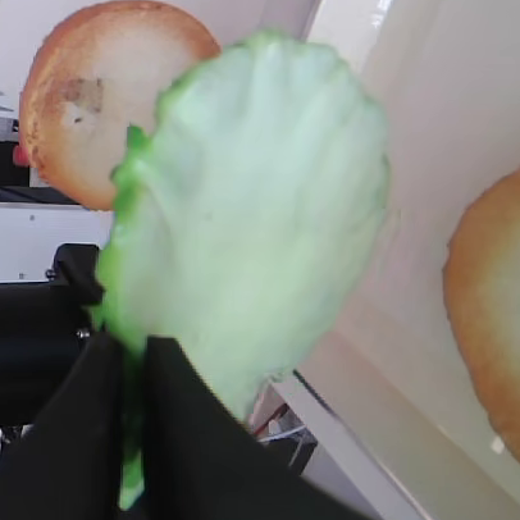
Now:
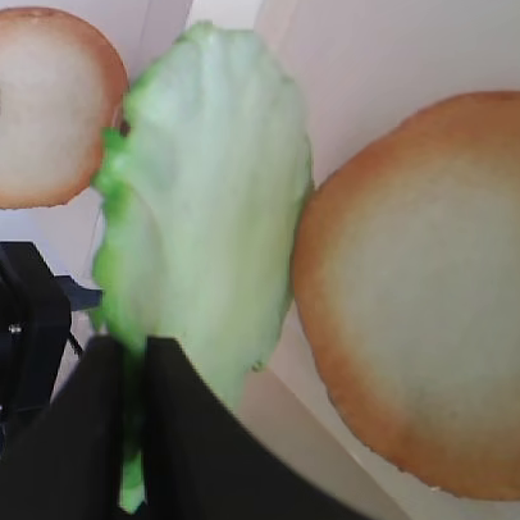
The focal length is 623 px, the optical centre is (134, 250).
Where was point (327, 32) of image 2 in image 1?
[482, 27]
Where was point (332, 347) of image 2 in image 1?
[496, 367]
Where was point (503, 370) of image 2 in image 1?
out of view
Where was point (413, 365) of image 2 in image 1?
out of view
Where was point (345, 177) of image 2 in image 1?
[519, 182]
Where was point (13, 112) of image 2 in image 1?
[113, 109]
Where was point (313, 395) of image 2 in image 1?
[452, 416]
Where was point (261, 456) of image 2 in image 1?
on the gripper
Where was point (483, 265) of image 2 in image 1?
out of view
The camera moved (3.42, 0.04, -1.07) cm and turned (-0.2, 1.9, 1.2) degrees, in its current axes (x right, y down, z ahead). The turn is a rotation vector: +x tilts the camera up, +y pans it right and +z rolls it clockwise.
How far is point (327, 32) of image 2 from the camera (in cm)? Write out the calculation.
Match in image 1: (482, 27)
Lens distortion: small
Corrected for the turn = (482, 27) rotated by (0.2, -1.9, -1.2) degrees = (451, 22)
Disparity in x = 451 - 327 = 124 px
Pixels from centre = 451 - 134 = 317 px
Depth = (focal length * move right - pixels from centre * move ahead) / disparity = (623 * 3.42 - 317 * (-1.07)) / 124 = (2130.66 - (-339.19)) / 124 = 2469.85 / 124 = 19.9 cm
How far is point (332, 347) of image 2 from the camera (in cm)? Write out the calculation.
Match in image 1: (496, 367)
Lens distortion: small
Corrected for the turn = (496, 367) rotated by (0.2, -1.9, -1.2) degrees = (471, 355)
Disparity in x = 471 - 332 = 139 px
Pixels from centre = 471 - 134 = 337 px
Depth = (focal length * move right - pixels from centre * move ahead) / disparity = (623 * 3.42 - 337 * (-1.07)) / 139 = (2130.66 - (-360.59)) / 139 = 2491.25 / 139 = 17.9 cm
